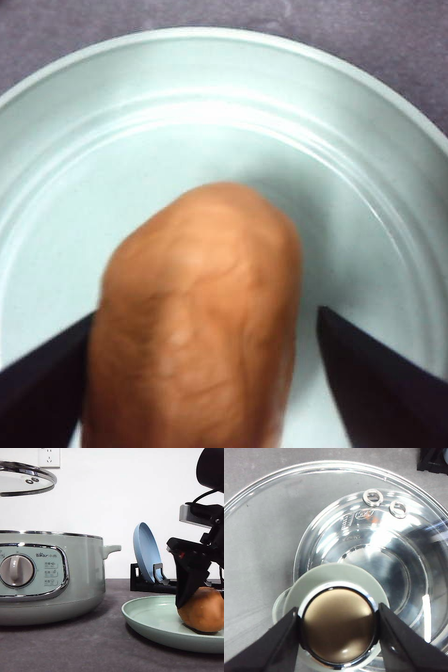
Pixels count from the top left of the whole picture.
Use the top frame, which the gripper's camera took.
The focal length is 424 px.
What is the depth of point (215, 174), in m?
0.153
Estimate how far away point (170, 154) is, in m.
0.156
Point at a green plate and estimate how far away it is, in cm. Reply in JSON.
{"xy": [24, 186], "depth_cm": 15.8}
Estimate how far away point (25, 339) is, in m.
0.157
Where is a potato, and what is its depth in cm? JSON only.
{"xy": [185, 278], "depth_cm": 8.4}
